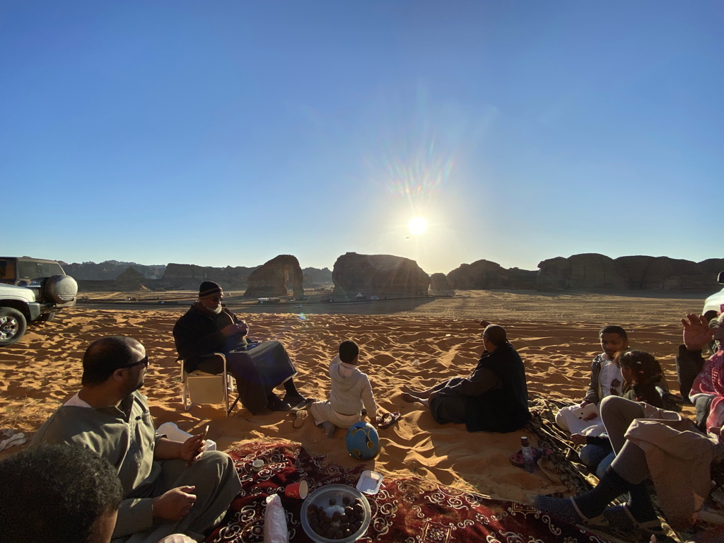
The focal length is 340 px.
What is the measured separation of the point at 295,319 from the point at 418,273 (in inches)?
972

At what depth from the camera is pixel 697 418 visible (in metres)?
2.77

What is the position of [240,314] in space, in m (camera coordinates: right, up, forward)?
(-5.71, -2.00, 15.84)

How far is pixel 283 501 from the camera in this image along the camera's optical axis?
2.40 meters

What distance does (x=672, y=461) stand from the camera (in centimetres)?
211

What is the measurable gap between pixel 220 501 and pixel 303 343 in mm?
6496

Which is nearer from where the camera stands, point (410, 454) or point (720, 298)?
point (410, 454)

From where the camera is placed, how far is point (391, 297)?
101ft

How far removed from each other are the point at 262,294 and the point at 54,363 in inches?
1131

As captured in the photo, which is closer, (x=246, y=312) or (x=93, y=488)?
(x=93, y=488)

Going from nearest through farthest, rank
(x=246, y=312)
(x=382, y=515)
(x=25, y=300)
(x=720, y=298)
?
1. (x=382, y=515)
2. (x=720, y=298)
3. (x=25, y=300)
4. (x=246, y=312)

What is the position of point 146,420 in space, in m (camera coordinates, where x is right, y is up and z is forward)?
(-1.42, -0.98, 2.24)

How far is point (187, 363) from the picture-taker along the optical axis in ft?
13.7

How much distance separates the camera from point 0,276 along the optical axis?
28.5ft

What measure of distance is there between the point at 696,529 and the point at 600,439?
73 cm

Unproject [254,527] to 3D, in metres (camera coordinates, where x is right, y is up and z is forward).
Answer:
(-0.68, -1.62, 2.15)

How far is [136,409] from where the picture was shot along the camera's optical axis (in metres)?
2.14

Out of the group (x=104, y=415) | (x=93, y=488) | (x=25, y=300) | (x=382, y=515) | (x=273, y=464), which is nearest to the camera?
(x=93, y=488)

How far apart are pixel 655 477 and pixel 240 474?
2924 mm

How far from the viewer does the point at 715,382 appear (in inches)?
112

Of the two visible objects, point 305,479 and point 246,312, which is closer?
point 305,479

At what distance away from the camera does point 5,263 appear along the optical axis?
8.80m

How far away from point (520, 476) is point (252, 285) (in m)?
34.9
